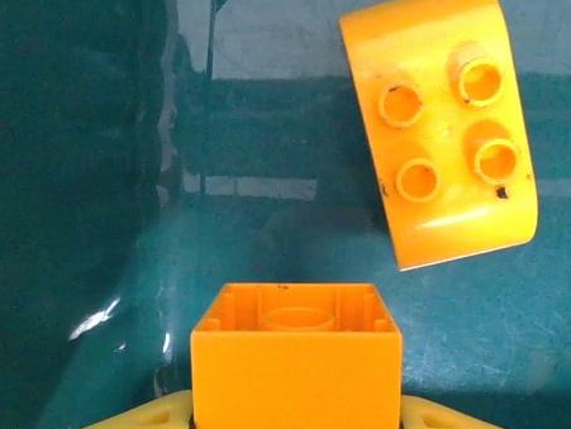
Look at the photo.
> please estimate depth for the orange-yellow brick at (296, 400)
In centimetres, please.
Maybe 7.4cm.
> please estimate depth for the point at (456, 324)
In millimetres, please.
Roughly 131mm.
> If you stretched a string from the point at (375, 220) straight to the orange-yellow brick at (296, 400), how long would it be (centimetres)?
The distance is about 6.5cm.
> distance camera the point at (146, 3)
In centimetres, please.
Its depth is about 11.7cm.
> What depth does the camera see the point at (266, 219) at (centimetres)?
About 13.3cm from the camera.
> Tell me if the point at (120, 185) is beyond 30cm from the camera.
Nope
